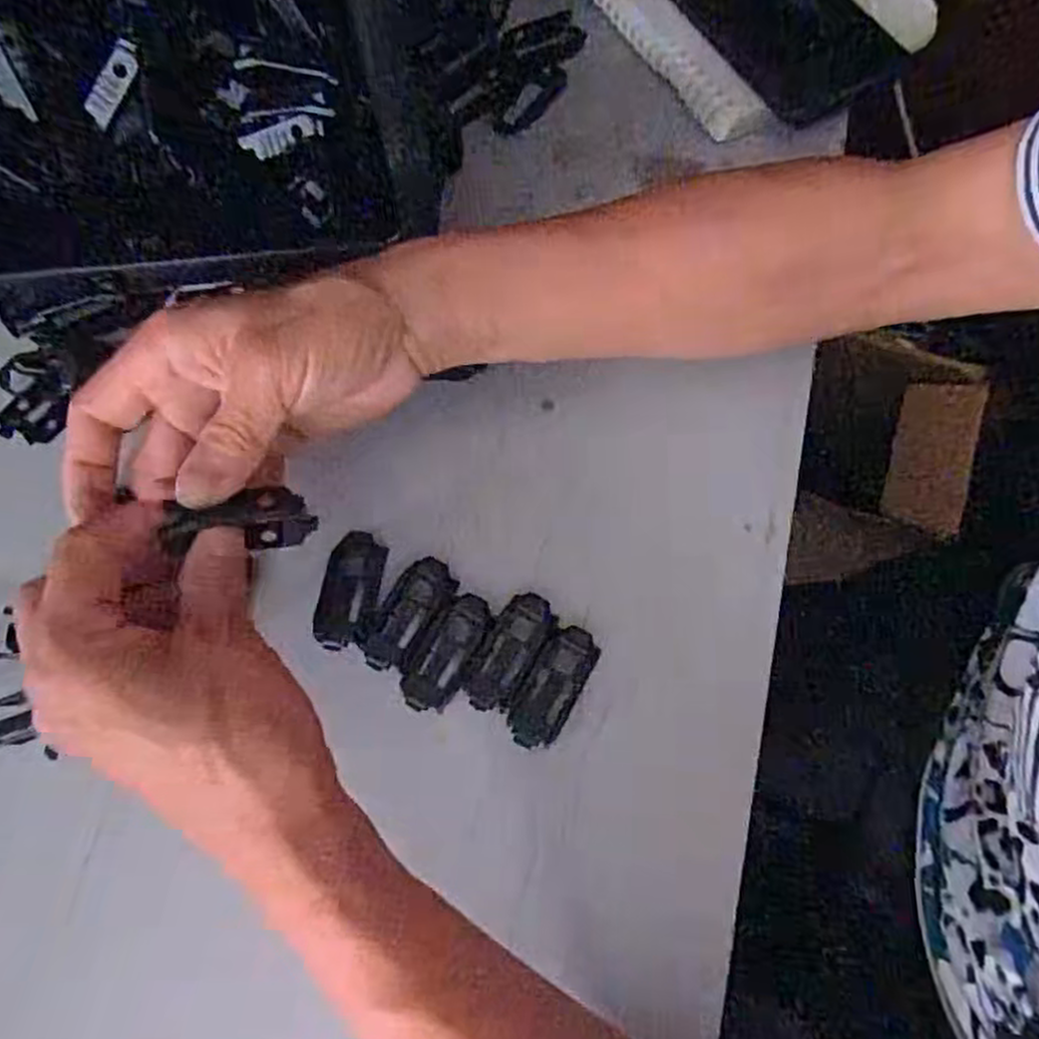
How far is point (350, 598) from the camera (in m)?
0.313
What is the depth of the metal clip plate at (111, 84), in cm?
34.2
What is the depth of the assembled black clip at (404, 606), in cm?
32.1
